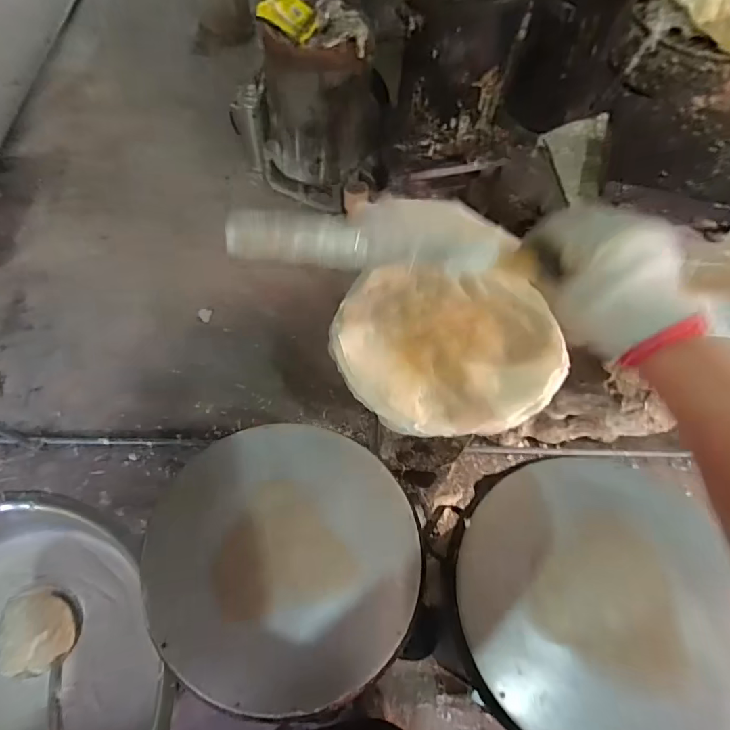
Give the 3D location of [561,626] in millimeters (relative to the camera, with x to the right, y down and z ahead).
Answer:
(256, 346, 598)

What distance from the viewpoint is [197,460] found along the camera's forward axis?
68.6 centimetres

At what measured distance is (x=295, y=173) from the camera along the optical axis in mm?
1878

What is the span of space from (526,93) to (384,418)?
186.1 centimetres

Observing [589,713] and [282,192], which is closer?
[589,713]

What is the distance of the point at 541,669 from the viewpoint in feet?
1.897

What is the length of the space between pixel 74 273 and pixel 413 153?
4.932 feet

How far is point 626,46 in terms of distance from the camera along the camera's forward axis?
1356mm

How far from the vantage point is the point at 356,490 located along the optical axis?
723 mm

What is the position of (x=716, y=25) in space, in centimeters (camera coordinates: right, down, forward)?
(85.1, -82.2, 128.6)

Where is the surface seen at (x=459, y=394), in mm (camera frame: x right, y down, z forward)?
(151, 53, 767)

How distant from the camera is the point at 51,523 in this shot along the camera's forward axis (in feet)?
2.667

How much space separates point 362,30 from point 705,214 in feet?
3.757

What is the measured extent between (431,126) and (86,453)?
1.723 m

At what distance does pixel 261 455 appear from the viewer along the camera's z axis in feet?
2.392

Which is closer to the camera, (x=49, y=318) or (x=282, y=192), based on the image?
(x=49, y=318)

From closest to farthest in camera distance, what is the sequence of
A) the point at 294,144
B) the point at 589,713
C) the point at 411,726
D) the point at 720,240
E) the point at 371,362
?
the point at 589,713 → the point at 371,362 → the point at 720,240 → the point at 411,726 → the point at 294,144

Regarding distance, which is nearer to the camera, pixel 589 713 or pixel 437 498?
pixel 589 713

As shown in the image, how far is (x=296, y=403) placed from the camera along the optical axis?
5.413ft

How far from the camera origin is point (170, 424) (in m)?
1.562

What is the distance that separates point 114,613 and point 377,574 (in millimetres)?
496

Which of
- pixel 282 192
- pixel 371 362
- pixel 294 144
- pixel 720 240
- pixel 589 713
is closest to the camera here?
pixel 589 713

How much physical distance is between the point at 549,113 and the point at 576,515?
1846 mm
